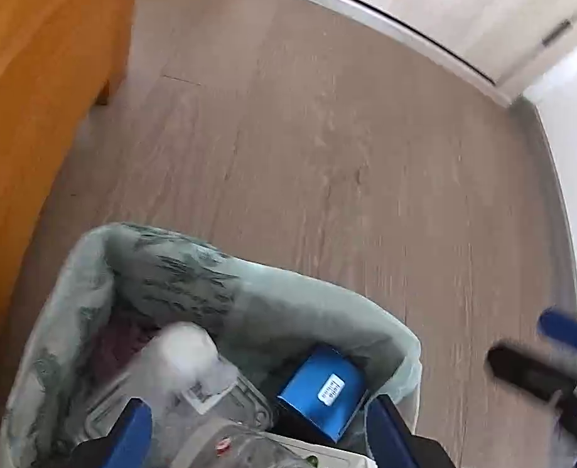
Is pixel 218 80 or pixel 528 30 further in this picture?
pixel 528 30

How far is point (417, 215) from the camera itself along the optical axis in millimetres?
597

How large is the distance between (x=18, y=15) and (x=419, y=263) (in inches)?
21.94

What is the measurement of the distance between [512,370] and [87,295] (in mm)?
219

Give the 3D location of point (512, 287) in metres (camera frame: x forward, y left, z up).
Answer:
(0.633, -0.419, -0.080)

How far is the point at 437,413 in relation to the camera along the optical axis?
470 millimetres

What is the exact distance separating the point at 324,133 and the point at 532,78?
66.6cm

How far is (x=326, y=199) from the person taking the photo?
537 millimetres

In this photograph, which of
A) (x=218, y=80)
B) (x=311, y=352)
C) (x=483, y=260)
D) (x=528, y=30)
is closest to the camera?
(x=311, y=352)

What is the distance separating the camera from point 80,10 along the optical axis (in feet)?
0.82

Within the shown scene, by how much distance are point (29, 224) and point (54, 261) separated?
7.9 cm

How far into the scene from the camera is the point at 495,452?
0.48 meters

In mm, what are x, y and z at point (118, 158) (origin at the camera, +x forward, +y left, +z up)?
(448, 209, 102)

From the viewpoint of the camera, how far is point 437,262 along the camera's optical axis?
0.57 meters

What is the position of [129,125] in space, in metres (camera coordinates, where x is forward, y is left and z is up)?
(0.473, 0.206, 0.153)

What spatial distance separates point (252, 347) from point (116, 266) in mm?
146

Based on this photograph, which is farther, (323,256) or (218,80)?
(218,80)

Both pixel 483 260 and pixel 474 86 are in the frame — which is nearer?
pixel 483 260

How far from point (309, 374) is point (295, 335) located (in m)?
0.03

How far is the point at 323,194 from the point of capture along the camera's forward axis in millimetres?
539

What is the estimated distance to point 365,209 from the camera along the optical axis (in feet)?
1.83

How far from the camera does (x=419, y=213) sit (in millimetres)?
600

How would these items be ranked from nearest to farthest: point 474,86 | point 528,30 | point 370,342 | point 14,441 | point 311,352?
point 14,441 < point 370,342 < point 311,352 < point 528,30 < point 474,86
